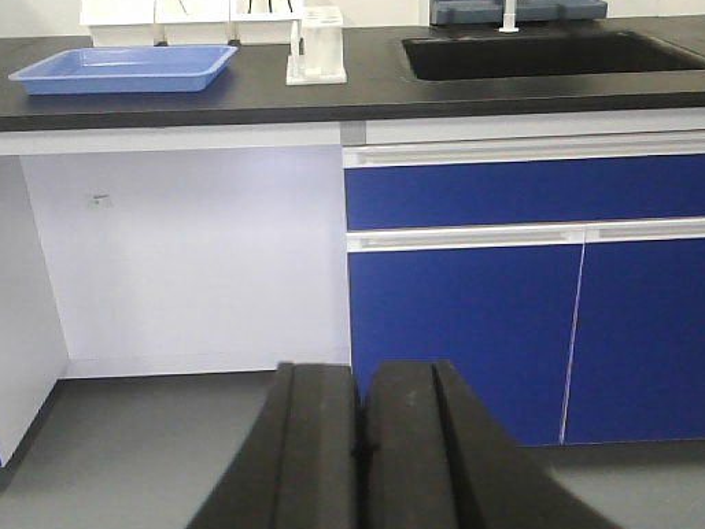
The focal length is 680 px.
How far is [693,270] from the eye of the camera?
1.148m

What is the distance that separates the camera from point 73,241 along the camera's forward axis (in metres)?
1.501

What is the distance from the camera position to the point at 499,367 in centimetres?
122.8

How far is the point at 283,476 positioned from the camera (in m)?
0.086

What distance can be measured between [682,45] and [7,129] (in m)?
1.208

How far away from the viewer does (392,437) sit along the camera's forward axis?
0.313ft

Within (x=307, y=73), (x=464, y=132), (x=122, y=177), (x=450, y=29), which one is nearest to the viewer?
(x=464, y=132)

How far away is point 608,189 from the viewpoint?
1077mm

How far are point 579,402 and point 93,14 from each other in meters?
1.274

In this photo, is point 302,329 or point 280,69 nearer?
point 280,69

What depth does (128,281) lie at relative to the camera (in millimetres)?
1550

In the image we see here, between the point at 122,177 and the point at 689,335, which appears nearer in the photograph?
the point at 689,335

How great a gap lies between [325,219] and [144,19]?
1.867 ft

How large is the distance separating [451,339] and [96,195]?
81.0cm

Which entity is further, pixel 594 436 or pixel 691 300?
pixel 594 436

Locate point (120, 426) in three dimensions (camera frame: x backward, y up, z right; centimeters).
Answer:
(-154.0, -35.9, -51.3)

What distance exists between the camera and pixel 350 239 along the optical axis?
1110mm

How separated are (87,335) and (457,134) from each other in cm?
104.2

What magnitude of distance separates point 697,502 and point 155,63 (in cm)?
129.5

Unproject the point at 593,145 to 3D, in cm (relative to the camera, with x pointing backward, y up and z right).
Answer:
(-104.3, 18.4, 37.3)

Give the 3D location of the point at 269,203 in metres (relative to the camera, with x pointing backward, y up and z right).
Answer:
(-1.469, 0.132, -0.179)

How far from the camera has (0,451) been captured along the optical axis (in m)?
1.337

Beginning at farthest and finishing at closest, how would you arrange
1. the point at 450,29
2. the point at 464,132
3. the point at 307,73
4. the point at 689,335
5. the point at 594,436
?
the point at 450,29
the point at 594,436
the point at 689,335
the point at 307,73
the point at 464,132
